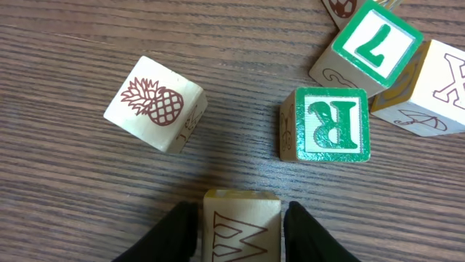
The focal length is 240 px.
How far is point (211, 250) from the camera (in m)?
0.087
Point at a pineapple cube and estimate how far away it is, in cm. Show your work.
Position in the image: (156, 105)
Endpoints: (138, 138), (176, 73)
Size in pixels = sqrt((176 - 138)^2 + (138 - 73)^2) = 75 px
Real size: about 3.0 cm
Distance = focal length * real size / size in pixels = 240 * 3.0 / 75 = 9.6 cm
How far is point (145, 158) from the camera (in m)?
0.123
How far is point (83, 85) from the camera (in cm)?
12.9
